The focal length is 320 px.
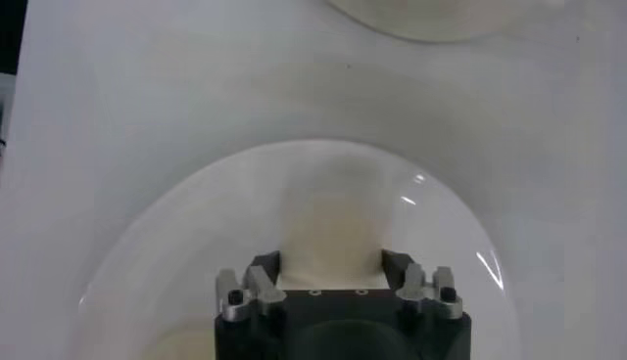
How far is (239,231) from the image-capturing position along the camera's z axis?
21.8 cm

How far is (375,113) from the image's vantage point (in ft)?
0.819

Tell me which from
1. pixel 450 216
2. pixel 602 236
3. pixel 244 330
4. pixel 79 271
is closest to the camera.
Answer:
pixel 244 330

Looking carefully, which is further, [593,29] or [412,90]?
[593,29]

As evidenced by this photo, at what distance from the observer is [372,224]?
23.6 centimetres

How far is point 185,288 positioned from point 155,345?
0.137 feet

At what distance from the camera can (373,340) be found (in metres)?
0.128

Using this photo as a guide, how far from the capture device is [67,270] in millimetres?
204

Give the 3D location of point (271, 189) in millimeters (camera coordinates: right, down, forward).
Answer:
(-30, 2, 220)

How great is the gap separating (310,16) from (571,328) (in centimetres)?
34.7

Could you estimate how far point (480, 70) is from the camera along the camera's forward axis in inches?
10.64

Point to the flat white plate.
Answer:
(147,254)

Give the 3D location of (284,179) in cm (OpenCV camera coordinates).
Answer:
(-2.2, -0.4, 22.3)

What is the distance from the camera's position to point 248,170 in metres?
0.219

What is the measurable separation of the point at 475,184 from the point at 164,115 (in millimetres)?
245

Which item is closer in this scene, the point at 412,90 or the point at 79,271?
the point at 79,271

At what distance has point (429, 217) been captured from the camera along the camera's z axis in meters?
0.246

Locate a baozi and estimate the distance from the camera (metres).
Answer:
(331, 230), 0.228 metres

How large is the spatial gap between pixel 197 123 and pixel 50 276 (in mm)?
134
